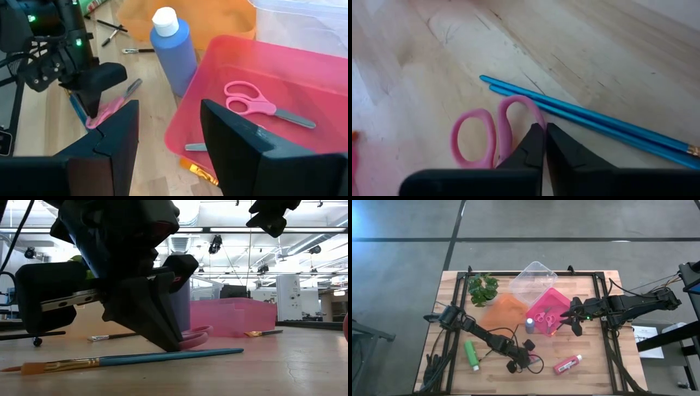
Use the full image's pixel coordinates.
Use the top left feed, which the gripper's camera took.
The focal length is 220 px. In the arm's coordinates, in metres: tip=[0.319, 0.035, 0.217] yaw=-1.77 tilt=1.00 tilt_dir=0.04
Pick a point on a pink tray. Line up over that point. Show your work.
Pink tray: pixel (315, 85)
Where the gripper would land: (220, 180)
Gap right in the image ≈ 0.152 m
Gap up in the image ≈ 0.116 m
Image right, in the arm's axes = (cos(yaw), sin(yaw)) = (cos(-1.77), sin(-1.77)) = (-0.198, -0.980)
Image up, in the arm's axes = (-sin(yaw), cos(yaw)) = (0.980, -0.198)
Move = gap right · image right + gap up · image up = 0.152 · (-0.198, -0.980) + 0.116 · (0.980, -0.198) = (0.084, -0.172) m
Target = tip + move = (0.319, 0.035) + (0.084, -0.172) = (0.403, -0.137) m
Length of the move = √(0.084² + (-0.172)²) = 0.191 m
Already lined up (within 0.02 m)? 0.191 ≥ 0.02, so no
